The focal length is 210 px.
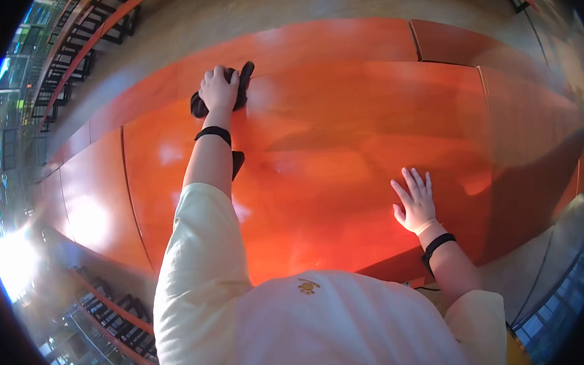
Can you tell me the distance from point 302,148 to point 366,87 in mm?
217

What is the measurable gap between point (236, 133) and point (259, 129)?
0.204 ft

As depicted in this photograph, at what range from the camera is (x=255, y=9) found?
1.006 metres

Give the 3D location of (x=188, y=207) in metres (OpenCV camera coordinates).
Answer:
(-0.149, 0.037, 0.268)

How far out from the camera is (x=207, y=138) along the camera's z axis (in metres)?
0.354

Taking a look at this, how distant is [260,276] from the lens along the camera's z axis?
1.757 feet

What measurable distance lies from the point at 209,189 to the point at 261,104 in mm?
268

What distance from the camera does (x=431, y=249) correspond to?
0.352 meters

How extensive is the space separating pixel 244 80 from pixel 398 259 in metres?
0.679

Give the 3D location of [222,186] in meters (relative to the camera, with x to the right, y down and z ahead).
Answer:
(-0.123, 0.008, 0.353)

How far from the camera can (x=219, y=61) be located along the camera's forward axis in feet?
2.601

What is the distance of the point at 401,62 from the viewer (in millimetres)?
441

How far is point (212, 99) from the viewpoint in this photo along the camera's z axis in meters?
0.412

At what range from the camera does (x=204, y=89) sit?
423 mm

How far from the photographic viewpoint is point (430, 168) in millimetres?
417

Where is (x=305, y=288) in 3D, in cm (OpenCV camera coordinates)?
(1.7, 13.6, 23.7)
